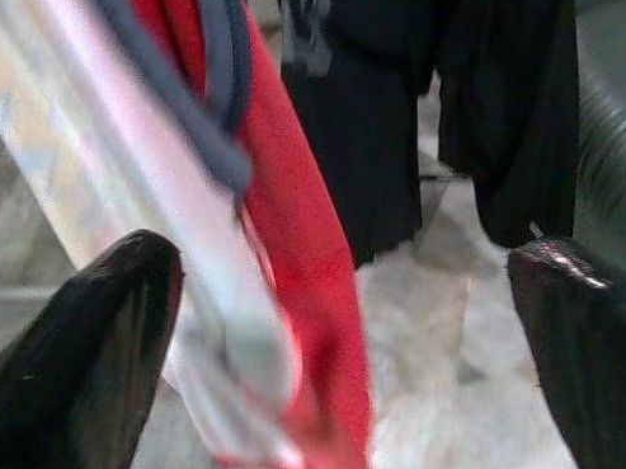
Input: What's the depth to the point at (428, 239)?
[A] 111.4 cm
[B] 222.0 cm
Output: A
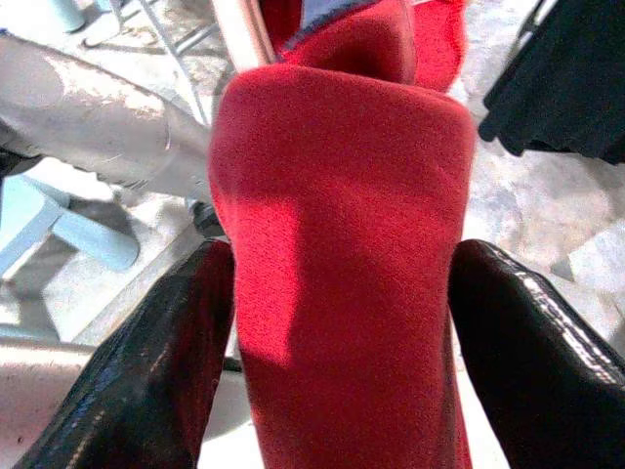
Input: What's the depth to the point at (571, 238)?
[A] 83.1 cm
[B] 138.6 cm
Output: A
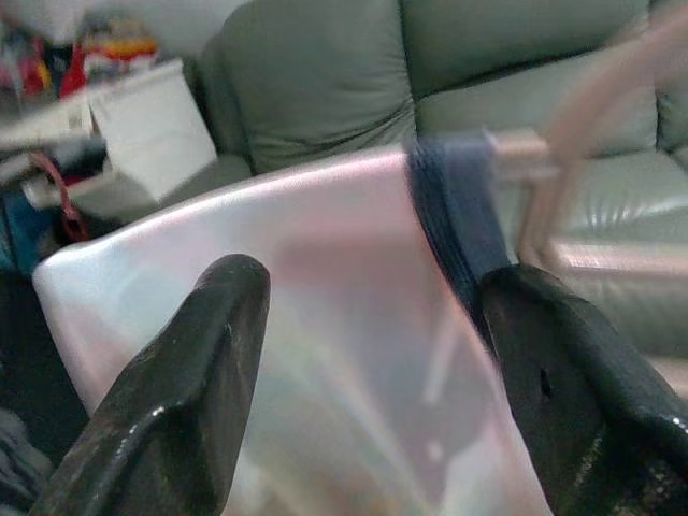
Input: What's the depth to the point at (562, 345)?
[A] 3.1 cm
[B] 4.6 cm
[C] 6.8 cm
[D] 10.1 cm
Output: C
